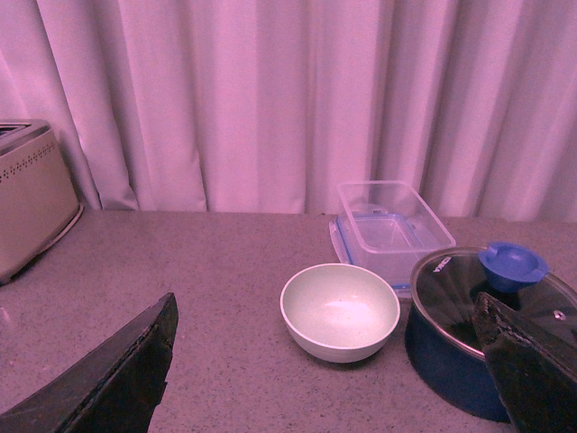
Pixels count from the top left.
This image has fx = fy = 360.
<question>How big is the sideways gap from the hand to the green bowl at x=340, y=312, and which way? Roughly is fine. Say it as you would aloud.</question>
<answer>Right by two inches</answer>
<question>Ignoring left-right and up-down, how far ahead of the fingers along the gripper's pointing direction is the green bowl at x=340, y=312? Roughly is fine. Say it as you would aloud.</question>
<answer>Eleven inches</answer>
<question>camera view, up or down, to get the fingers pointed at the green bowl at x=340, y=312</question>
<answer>Down</answer>
